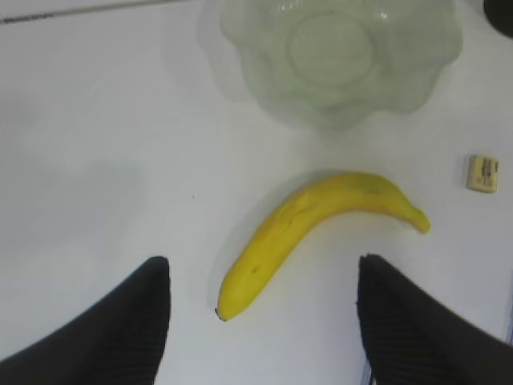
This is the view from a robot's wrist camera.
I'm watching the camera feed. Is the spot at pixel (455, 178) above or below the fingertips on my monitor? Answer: above
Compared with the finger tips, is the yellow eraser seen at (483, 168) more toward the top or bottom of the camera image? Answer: top
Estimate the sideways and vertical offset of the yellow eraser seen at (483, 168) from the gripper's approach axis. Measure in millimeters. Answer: right: 205 millimeters, then down: 49 millimeters
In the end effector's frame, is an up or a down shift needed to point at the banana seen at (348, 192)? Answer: down
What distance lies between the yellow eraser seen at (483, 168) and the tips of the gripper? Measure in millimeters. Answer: 325 millimeters
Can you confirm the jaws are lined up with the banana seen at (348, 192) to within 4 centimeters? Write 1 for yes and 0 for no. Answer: 0
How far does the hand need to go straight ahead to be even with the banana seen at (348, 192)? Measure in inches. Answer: 8.2 inches
